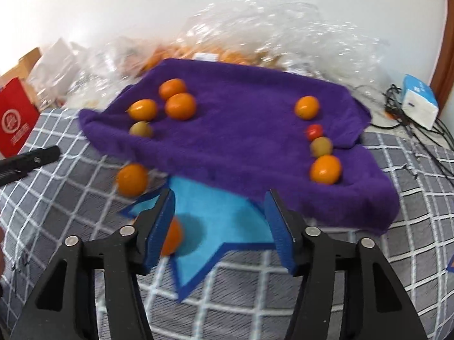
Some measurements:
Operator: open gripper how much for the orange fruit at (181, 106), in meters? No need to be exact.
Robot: My estimate is 0.04 meters.
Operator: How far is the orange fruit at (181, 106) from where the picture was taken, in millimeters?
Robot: 252 millimeters, roughly.
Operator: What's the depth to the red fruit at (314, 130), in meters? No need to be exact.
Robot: Around 0.21 meters.
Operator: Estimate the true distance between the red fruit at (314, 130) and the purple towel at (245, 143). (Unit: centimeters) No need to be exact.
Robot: It comes to 9 centimeters.
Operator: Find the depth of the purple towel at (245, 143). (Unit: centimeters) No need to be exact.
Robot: Estimated at 23 centimeters.
